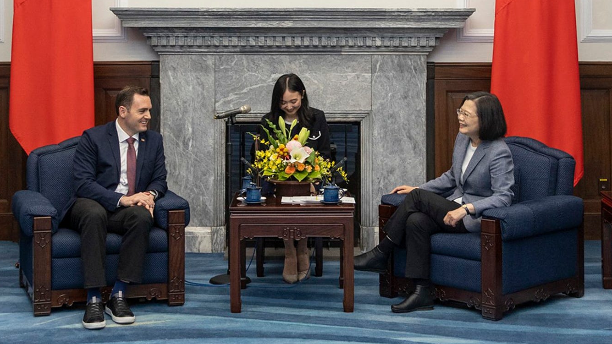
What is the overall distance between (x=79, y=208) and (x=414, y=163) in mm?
2700

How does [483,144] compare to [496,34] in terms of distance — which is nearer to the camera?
[483,144]

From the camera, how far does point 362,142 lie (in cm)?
591

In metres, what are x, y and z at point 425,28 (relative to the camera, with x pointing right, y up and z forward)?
(0.87, 1.04, 5.69)

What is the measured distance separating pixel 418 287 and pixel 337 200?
2.07 ft

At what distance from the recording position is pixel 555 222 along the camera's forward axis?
13.5 feet

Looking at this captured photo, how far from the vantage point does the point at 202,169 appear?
19.2 ft

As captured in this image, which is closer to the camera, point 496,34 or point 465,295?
point 465,295

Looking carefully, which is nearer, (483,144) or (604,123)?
(483,144)

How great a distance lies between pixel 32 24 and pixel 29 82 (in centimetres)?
41

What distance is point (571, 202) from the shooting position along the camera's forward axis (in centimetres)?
424

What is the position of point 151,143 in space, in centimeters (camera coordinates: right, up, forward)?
(-86, 16, 435)

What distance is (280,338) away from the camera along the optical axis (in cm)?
359

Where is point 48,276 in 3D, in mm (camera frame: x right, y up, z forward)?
(-1303, -531, 3950)

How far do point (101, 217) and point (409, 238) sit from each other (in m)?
1.59

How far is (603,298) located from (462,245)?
0.99 meters

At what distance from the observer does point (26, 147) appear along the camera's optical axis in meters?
5.54

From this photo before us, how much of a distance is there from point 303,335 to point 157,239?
99 cm

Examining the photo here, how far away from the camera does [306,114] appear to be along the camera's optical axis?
190 inches

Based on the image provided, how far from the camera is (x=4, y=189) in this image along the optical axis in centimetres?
601

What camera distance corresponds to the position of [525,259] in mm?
4031
